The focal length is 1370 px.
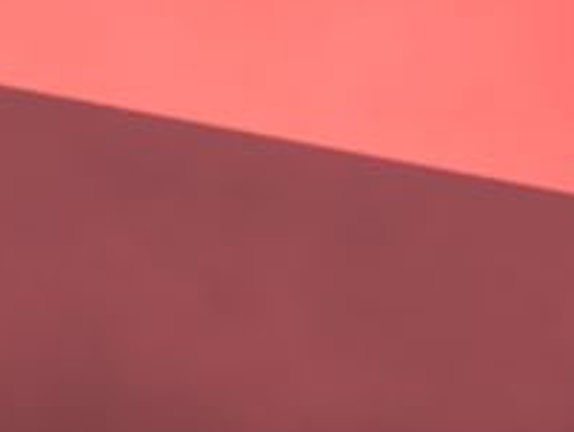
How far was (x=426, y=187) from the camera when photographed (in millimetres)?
311

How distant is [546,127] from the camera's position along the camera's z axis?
0.994ft

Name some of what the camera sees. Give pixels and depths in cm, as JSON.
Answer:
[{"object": "bin", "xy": [267, 98], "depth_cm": 30.0}]

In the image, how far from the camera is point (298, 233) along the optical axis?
12.51 inches

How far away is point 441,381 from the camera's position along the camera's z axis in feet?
1.115

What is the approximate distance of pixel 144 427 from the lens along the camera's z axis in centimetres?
34.7

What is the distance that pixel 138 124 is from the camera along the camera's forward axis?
304 millimetres

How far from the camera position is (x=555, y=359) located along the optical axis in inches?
13.24
